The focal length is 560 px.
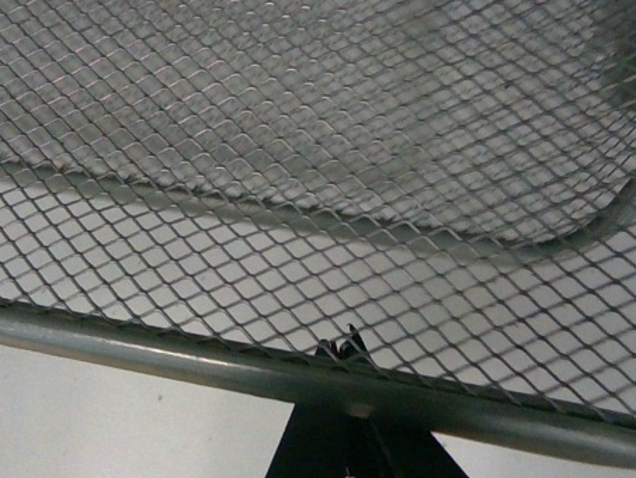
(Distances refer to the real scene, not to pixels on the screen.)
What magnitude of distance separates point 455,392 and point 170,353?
40mm

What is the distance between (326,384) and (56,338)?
1.53 inches

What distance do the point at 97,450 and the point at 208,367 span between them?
0.387 ft

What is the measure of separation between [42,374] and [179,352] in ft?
0.396

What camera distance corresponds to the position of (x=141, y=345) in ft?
0.252

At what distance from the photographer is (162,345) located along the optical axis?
7.7 centimetres

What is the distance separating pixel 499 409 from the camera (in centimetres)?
7.9

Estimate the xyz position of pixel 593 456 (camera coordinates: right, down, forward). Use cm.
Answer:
(3.6, 2.9, 7.8)

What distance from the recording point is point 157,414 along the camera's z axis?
0.171 metres

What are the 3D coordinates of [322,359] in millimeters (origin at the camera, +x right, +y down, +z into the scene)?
(1, 18, 84)

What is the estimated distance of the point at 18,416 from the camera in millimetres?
171

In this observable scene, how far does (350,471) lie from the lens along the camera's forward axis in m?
0.082

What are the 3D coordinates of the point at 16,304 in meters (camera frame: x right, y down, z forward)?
(-0.045, 0.010, 0.080)

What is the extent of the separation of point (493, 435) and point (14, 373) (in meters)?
0.154

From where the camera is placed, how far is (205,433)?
0.170 meters

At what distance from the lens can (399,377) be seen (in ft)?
0.263

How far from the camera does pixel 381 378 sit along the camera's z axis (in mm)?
79
